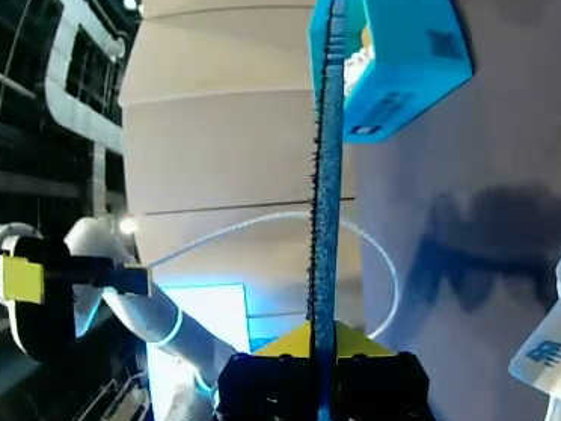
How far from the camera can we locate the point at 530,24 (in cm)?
20.7

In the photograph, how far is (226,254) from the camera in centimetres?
194.6

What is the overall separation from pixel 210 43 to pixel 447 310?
6.406 ft

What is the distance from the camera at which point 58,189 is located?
449.7 centimetres

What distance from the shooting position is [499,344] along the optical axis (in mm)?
305

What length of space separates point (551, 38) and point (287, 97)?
1.651m

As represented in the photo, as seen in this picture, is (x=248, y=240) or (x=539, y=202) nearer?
(x=539, y=202)

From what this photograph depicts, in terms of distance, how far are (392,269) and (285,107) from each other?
134.0cm

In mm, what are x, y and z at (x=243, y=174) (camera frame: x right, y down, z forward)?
(-218, -210, 1841)

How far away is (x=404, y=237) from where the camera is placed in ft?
1.943

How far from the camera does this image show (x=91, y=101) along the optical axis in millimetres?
5167

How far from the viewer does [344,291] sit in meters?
2.085

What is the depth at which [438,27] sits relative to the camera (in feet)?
1.053

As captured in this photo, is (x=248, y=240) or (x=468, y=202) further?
(x=248, y=240)

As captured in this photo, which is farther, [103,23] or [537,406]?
[103,23]

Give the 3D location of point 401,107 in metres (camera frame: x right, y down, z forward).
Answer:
(0.186, -0.161, 0.451)

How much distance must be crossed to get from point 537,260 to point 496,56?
23.8 centimetres
